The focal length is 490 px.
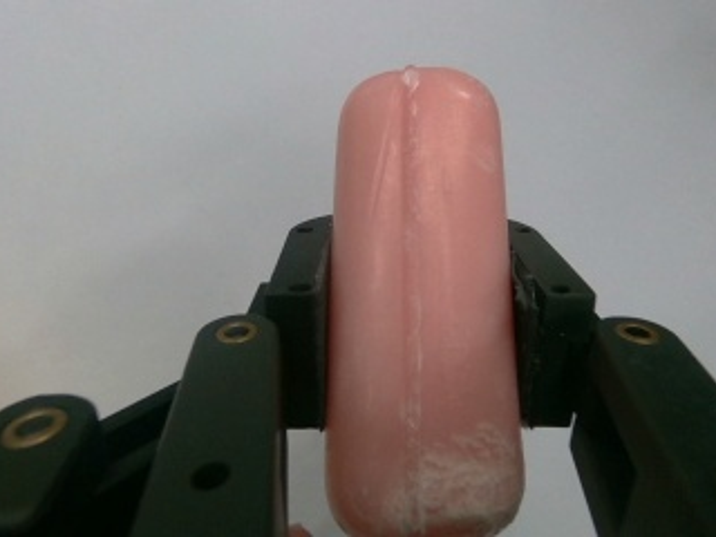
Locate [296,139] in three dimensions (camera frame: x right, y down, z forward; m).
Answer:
(-0.029, -0.062, 0.236)

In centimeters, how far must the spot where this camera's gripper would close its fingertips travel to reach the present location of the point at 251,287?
11.2

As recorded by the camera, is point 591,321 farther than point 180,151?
No

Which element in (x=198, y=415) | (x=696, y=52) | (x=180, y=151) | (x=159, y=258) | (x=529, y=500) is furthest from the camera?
(x=696, y=52)

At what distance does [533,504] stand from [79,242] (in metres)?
0.210

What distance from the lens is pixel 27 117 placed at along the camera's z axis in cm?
22.8

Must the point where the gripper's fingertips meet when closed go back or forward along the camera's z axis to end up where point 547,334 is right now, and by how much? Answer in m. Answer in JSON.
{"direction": "back", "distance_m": 0.031}

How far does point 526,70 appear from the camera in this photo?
0.267m

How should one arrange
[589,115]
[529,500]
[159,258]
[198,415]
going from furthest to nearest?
[589,115] → [159,258] → [529,500] → [198,415]

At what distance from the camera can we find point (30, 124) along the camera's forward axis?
0.744 ft

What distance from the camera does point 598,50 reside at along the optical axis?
27.8 cm

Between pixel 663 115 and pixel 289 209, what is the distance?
215mm

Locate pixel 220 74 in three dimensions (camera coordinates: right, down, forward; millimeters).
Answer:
(-69, -98, 248)

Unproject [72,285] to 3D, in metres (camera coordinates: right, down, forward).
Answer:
(-0.115, 0.007, 0.199)

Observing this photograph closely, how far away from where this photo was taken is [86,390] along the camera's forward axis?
18.4 centimetres

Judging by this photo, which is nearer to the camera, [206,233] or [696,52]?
[206,233]

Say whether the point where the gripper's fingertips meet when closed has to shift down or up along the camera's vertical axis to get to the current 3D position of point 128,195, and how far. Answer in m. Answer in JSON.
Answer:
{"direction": "up", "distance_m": 0.027}

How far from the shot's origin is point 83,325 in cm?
19.3

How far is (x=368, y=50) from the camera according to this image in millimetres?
263

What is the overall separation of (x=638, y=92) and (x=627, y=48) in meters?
0.034

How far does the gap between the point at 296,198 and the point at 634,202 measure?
0.168 m

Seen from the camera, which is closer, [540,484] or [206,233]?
[540,484]

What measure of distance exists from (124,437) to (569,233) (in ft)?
0.696

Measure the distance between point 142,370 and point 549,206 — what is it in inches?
7.65

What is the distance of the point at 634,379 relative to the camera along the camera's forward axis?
0.208 feet

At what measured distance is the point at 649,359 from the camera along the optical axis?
0.067m

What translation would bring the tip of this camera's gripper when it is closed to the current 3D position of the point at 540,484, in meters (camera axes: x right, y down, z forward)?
(0.061, 0.088, 0.077)
